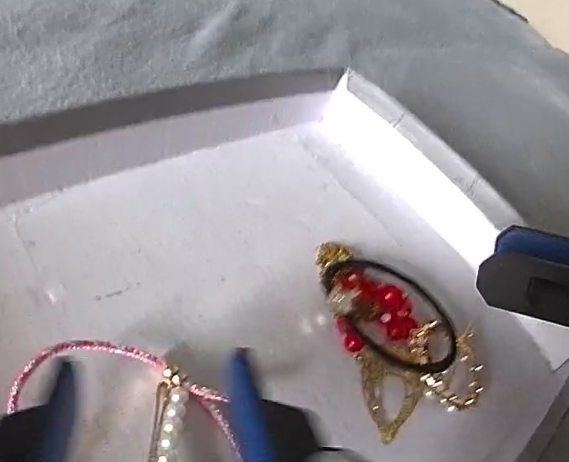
Operator: checking depth order, the spot at (380, 181) or the spot at (70, 397) nearer the camera?
Robot: The spot at (70, 397)
Operator: From the camera, how far is the spot at (466, 71), in inches? Roughly is fine. Write numbers in words.
Robot: Nineteen inches
Operator: Can you estimate how far the spot at (561, 134) is from the spot at (389, 236), in inches? Roughly is fine. Write numbers in words.
Robot: Thirteen inches
Operator: Guess how far the spot at (480, 244) is from the lens. Answer in inches. Roughly is fine. Write numbers in words.
Robot: Nine inches
Operator: Distance of the spot at (561, 134) from camera < 27 inches? (Y/N)
Robot: Y
Operator: What distance separates the spot at (122, 155) from the camera, in inches? Roughly is fine. Write numbers in words.
Robot: Eight inches
Operator: Work out how far the spot at (389, 236) is from the camera's viewpoint. Answer in inches. Roughly is fine. Write numbers in words.
Robot: Nine inches
Operator: If you measured straight from the spot at (480, 244) to the spot at (466, 71) with a ruler, what would you get, in inches? Roughly is fine. Write numbers in words.
Robot: Twelve inches
